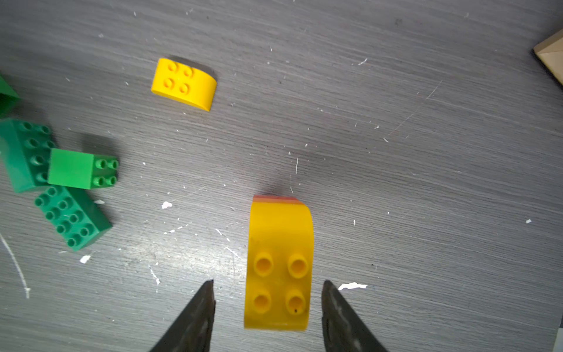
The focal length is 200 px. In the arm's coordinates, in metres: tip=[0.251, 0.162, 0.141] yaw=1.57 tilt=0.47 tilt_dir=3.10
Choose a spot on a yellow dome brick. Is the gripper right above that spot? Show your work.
Yellow dome brick: at (278, 265)
Going straight down, the gripper lands at: (273, 290)
Offset right in the image: about 0.003 m
Offset up in the image: about 0.013 m
Image right, in the arm's axes = (cos(yaw), sin(yaw)) = (cos(1.57), sin(1.57)) = (0.001, 1.000)
Image up, in the arm's axes = (-sin(yaw), cos(yaw)) = (-1.000, 0.001)
Move = offset right * image right + offset up * image up = 0.003 * (0.001, 1.000) + 0.013 * (-1.000, 0.001) = (-0.013, 0.003) m
Goal = tip + move = (0.251, 0.162) + (-0.013, 0.003) = (0.238, 0.165) m
Length of the move = sqrt((-0.013)^2 + 0.003^2) = 0.013 m
Lined up (within 0.02 m)? 0.013 < 0.02, so yes
